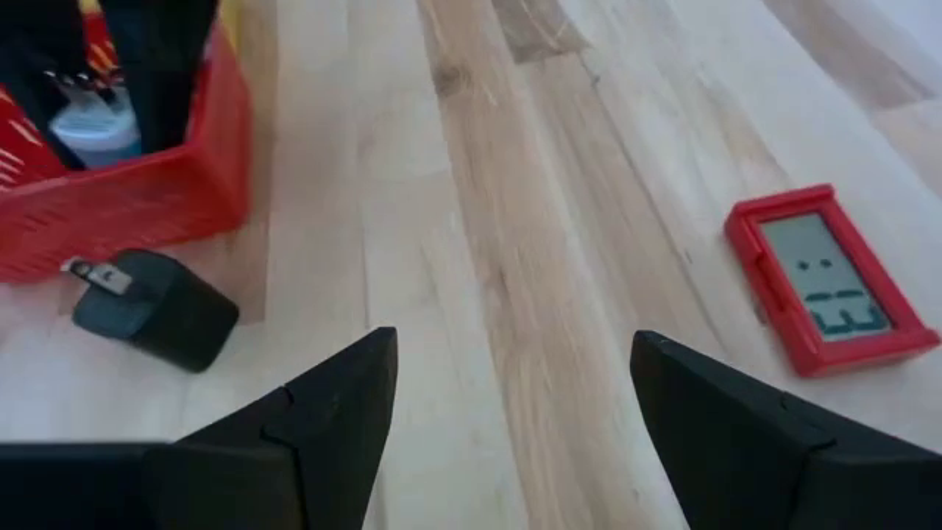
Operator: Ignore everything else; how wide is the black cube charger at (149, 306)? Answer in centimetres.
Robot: 3.1 centimetres
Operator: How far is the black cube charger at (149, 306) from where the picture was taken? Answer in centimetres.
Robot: 15.8 centimetres
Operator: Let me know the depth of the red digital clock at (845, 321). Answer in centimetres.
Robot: 14.8 centimetres
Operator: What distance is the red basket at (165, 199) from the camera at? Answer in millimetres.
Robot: 190 millimetres
